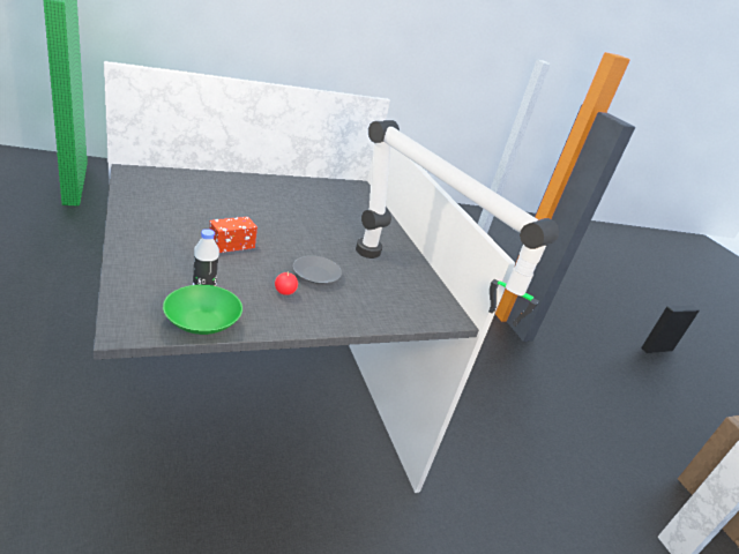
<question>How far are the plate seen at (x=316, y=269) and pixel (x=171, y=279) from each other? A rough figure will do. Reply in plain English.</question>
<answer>They're about 0.4m apart.</answer>
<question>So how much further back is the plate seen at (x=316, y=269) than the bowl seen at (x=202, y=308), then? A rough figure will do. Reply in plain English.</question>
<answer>0.3m, approximately.</answer>
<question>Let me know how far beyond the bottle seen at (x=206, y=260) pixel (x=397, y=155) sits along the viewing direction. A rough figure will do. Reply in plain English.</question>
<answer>0.7m farther.</answer>
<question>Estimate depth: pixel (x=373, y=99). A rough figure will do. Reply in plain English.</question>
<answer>It's roughly 2.1m from the lens.</answer>
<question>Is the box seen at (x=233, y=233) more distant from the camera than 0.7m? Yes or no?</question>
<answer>Yes.</answer>
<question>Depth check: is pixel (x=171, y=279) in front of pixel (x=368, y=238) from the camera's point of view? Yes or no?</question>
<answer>Yes.</answer>
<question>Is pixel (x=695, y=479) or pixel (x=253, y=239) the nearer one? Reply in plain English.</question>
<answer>Pixel (x=253, y=239) sits closer.</answer>
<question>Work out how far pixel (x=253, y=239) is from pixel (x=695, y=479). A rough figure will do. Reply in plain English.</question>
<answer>About 2.0m.</answer>
